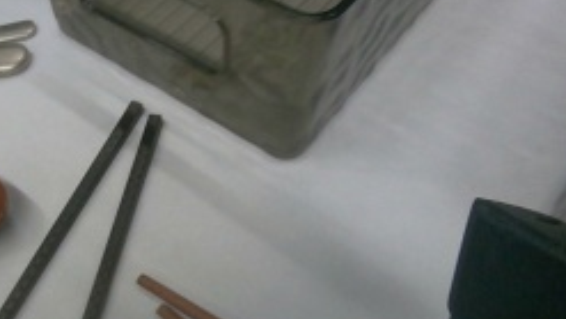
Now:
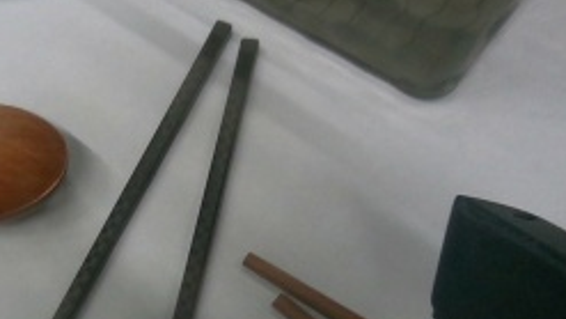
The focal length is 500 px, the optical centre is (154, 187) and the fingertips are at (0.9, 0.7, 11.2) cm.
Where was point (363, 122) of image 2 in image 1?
[237, 176]
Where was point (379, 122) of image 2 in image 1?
[248, 176]
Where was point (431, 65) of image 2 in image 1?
[285, 133]
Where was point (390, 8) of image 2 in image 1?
[253, 91]
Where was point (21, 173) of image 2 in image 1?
out of view
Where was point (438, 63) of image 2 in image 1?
[290, 131]
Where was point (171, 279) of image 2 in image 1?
[81, 295]
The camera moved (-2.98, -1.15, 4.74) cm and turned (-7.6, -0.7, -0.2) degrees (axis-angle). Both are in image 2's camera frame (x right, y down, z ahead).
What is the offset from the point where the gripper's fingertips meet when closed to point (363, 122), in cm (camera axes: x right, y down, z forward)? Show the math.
Same point in image 1: (237, 176)
Lens distortion: small
Without the rotation = (237, 176) rotated by (7.6, 0.7, 0.2) degrees = (244, 109)
Parallax in x = 244 - 363 = -119 px
Pixels from centre = 244 - 154 = 90 px
Depth = (focal length * move right - pixels from centre * move ahead) / parallax = (500 * (-2.98) - 90 * 4.74) / (-119) = (-1490 - 426.6) / (-119) = -1916.6 / (-119) = 16.1 cm
Right of the camera = (x - centre x) * depth / focal length = (363 - 154) * 16.1 / 500 = 6.7 cm
Down from the camera = (y - centre y) * depth / focal length = (122 - 187) * 16.1 / 500 = -2.1 cm
Offset = (right, down, depth) - fingertips = (6.7, -2.1, 16.1) - (0.9, 0.7, 11.2) = (5.8, -2.8, 4.9) cm
Would the fingertips close on that exact spot? no
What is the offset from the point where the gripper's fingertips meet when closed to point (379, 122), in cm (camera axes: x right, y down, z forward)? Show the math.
Same point in image 1: (248, 176)
Lens distortion: small
Without the rotation = (248, 176) rotated by (7.6, 0.7, 0.2) degrees = (256, 109)
Parallax in x = 256 - 379 = -123 px
Pixels from centre = 256 - 154 = 102 px
Depth = (focal length * move right - pixels from centre * move ahead) / parallax = (500 * (-2.98) - 102 * 4.74) / (-123) = (-1490 - 483.48) / (-123) = -1973.48 / (-123) = 16.0 cm
Right of the camera = (x - centre x) * depth / focal length = (379 - 154) * 16.0 / 500 = 7.2 cm
Down from the camera = (y - centre y) * depth / focal length = (122 - 187) * 16.0 / 500 = -2.1 cm
Offset = (right, down, depth) - fingertips = (7.2, -2.1, 16.0) - (0.9, 0.7, 11.2) = (6.3, -2.8, 4.8) cm
Would the fingertips close on that exact spot? no
